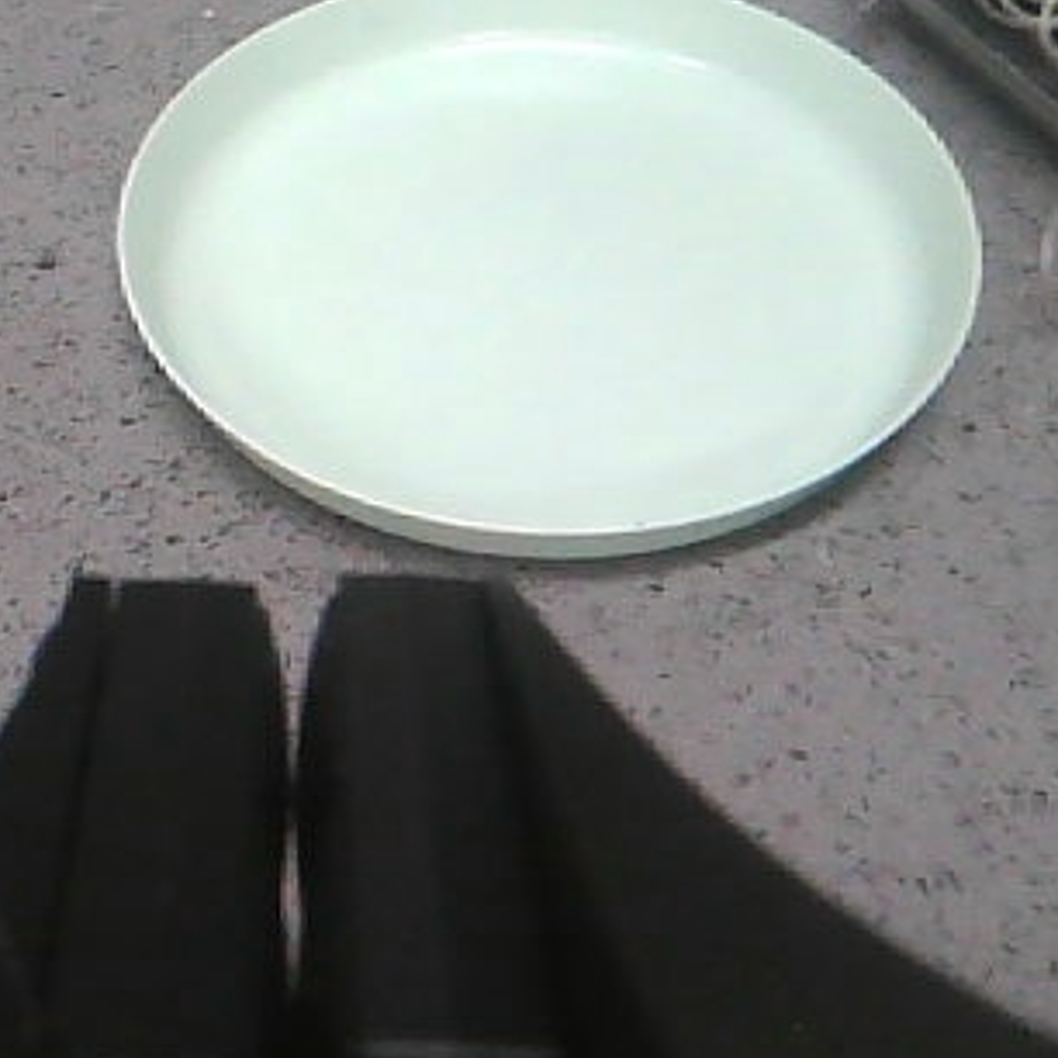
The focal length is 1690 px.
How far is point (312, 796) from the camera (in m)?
0.097
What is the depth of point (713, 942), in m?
0.074
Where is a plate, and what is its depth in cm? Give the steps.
Pixel: (548, 261)
Edge pixels: (122, 262), (976, 262)
Size in the image = 976 - 122 = 854 px
Real size ≈ 18.2 cm
Distance from the camera = focal length · real size / size in the image = 1690 · 18.2 / 854 = 36.0 cm
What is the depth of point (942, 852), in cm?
28.2
